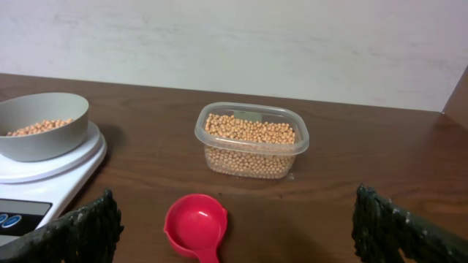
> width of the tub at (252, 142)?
approx. 15.0 cm
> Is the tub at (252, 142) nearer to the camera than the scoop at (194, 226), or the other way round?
the scoop
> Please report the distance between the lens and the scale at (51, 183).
approx. 28.5 cm
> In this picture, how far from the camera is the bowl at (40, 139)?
approx. 26.4 cm
